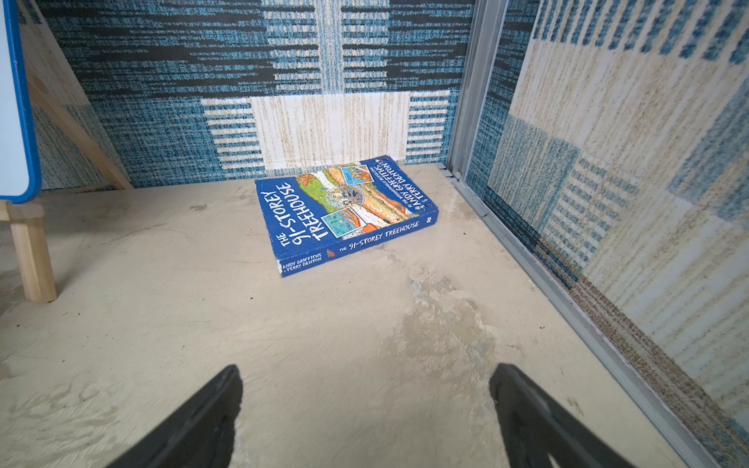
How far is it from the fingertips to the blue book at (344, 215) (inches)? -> approx. 8.9 inches
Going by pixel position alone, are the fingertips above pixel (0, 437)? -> yes
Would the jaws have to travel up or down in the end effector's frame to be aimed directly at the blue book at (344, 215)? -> down
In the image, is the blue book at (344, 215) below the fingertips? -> no
